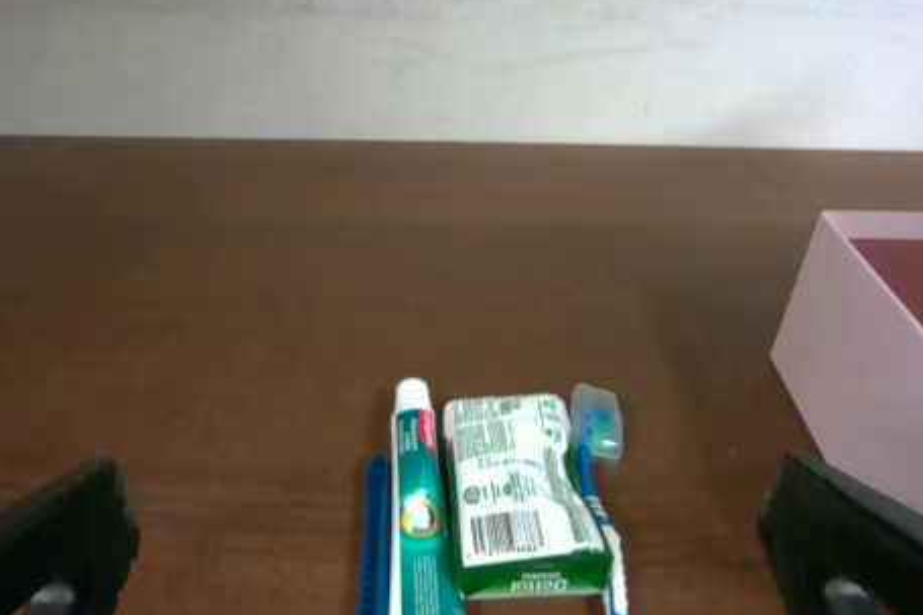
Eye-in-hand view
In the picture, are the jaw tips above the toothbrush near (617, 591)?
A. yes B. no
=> A. yes
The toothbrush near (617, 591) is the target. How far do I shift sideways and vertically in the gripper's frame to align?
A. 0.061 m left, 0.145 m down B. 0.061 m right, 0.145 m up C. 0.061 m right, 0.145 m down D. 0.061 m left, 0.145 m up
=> C. 0.061 m right, 0.145 m down
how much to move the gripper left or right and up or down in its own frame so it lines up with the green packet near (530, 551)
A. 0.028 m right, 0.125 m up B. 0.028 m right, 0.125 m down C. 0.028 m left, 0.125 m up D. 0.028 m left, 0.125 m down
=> B. 0.028 m right, 0.125 m down
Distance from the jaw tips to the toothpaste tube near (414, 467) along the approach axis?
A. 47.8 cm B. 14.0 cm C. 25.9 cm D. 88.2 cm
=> B. 14.0 cm
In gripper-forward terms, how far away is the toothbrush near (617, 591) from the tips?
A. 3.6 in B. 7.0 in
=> A. 3.6 in
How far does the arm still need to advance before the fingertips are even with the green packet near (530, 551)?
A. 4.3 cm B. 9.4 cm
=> B. 9.4 cm
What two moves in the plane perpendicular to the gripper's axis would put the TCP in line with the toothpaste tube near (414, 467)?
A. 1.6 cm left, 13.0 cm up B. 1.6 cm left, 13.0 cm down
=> B. 1.6 cm left, 13.0 cm down
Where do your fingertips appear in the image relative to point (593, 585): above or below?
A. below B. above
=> B. above
